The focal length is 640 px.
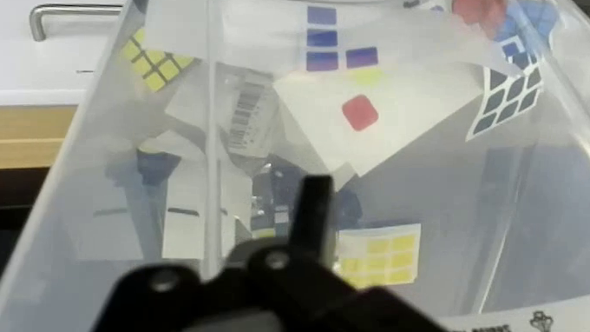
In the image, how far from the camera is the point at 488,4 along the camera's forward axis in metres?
0.326

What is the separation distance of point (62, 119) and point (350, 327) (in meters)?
0.410

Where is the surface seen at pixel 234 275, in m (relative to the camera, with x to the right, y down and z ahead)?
(-0.011, 0.020, 0.121)

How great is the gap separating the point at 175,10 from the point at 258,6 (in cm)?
4.0

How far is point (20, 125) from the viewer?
1.494 ft

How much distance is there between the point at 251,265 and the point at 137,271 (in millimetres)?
19

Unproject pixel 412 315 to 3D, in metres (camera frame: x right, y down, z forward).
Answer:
(0.017, 0.022, 0.092)

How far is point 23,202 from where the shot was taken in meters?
0.439

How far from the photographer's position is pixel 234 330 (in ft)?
0.380

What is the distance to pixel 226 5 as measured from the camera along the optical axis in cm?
31.9

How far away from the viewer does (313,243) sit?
12.7cm

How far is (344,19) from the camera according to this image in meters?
0.327

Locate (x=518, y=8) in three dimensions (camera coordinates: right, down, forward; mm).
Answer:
(117, -83, 320)

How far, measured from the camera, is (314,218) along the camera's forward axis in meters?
0.134

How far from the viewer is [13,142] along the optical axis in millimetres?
445
